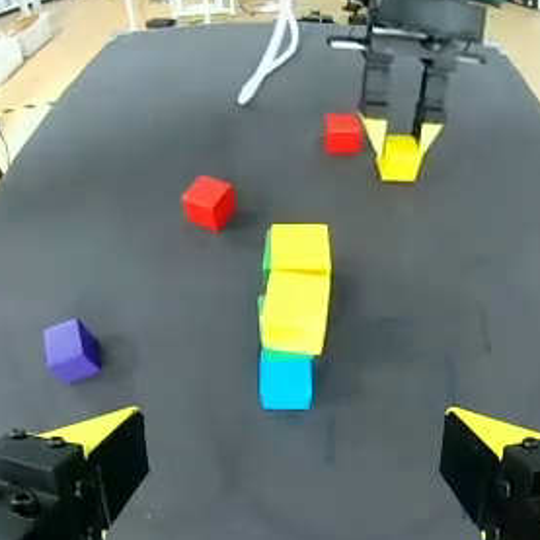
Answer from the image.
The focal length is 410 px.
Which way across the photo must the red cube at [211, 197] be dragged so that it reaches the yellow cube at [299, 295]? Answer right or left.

right

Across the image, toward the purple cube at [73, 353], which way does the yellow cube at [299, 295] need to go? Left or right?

left

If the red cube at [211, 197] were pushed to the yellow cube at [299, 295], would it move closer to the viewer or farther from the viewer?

closer

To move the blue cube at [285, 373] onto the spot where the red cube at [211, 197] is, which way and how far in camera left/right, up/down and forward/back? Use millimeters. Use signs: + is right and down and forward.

(-63, -117, 81)

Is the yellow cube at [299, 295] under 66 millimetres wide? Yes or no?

Yes

